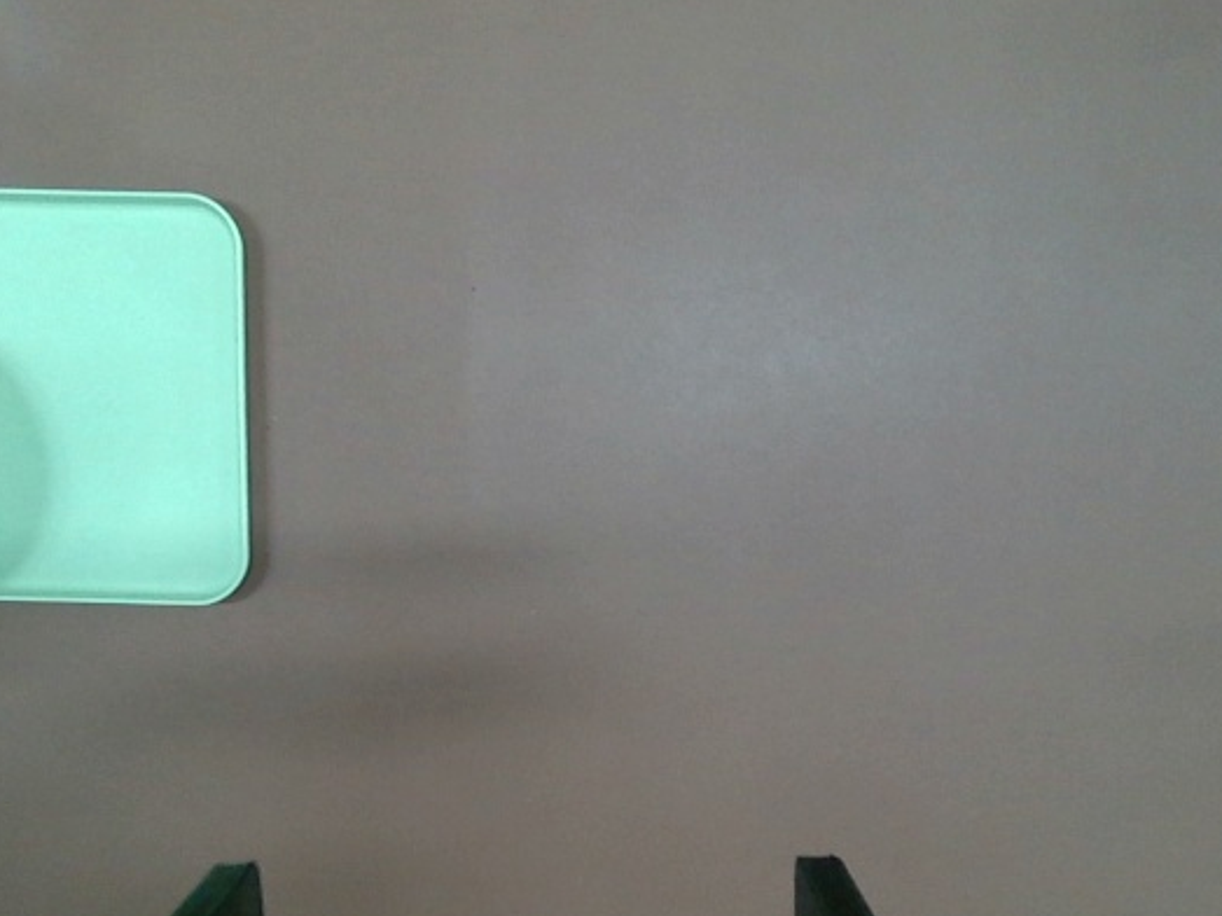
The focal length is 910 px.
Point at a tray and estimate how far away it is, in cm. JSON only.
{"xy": [73, 318], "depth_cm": 58.4}
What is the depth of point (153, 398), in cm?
59.0
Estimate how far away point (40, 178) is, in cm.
57.6
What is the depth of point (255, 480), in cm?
59.9
